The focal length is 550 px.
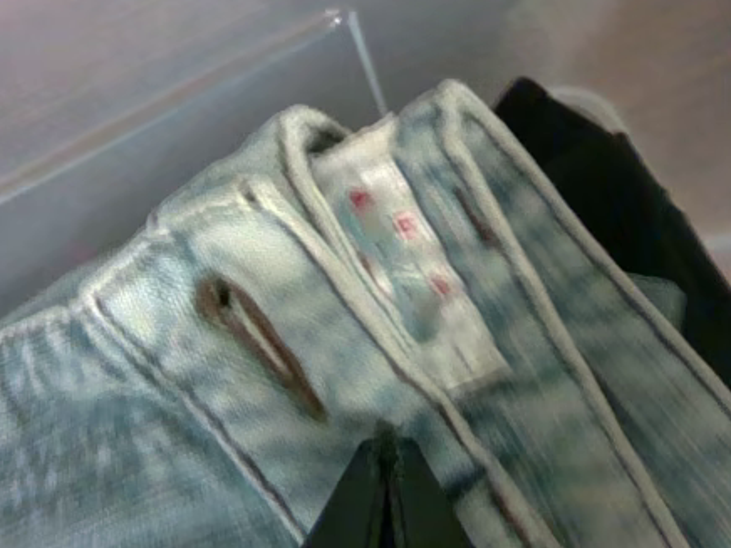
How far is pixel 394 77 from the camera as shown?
19.9cm

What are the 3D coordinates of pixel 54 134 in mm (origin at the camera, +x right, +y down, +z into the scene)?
(-116, -52, 209)

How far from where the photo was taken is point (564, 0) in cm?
19.7

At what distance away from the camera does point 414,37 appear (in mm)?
200

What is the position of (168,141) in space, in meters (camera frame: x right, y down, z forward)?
(-0.072, -0.049, 0.204)

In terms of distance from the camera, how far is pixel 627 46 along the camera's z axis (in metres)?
0.192

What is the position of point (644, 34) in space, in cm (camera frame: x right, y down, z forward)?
(10.2, -8.8, 19.2)

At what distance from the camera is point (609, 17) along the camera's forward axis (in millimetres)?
194

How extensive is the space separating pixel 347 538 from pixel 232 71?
0.184 m

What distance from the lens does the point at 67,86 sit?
0.211 meters

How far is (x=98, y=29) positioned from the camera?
0.702 ft

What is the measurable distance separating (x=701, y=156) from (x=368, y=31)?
0.129m

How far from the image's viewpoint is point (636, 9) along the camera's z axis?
7.63 inches

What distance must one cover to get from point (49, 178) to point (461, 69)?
0.517ft

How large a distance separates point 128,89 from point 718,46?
0.218 m

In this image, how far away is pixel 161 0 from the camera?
0.697 feet

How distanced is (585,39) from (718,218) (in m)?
0.080

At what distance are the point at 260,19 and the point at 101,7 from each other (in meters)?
0.064
